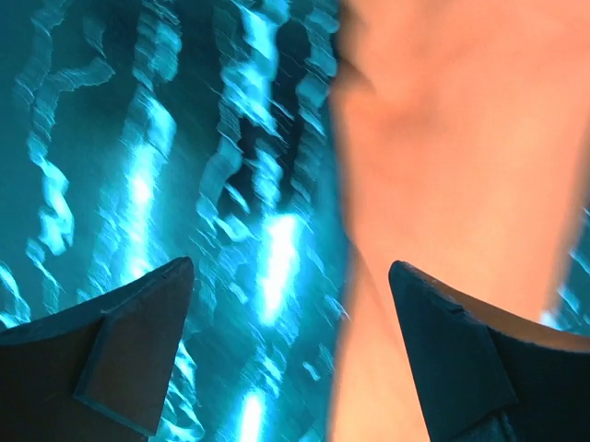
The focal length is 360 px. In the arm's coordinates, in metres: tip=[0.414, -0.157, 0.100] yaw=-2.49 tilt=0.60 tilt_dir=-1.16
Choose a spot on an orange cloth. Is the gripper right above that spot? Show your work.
Orange cloth: pixel (462, 117)
Spot straight below the gripper: (270, 213)
Error right in the picture ≈ 0.129 m
Error up in the picture ≈ 0.063 m
Picture right, in the arm's axes = (cos(yaw), sin(yaw)) = (cos(-2.49), sin(-2.49)) = (-0.795, -0.606)
Picture up, in the arm's axes = (-sin(yaw), cos(yaw)) = (0.606, -0.795)
Move = error right × picture right + error up × picture up = 0.129 × (-0.795, -0.606) + 0.063 × (0.606, -0.795) = (-0.064, -0.128) m
New position = tip + move = (0.414, -0.157) + (-0.064, -0.128) = (0.350, -0.285) m
Distance to move = √((-0.064)² + (-0.128)²) = 0.143 m
Lined up (within 0.02 m)? 0.143 ≥ 0.02, so no
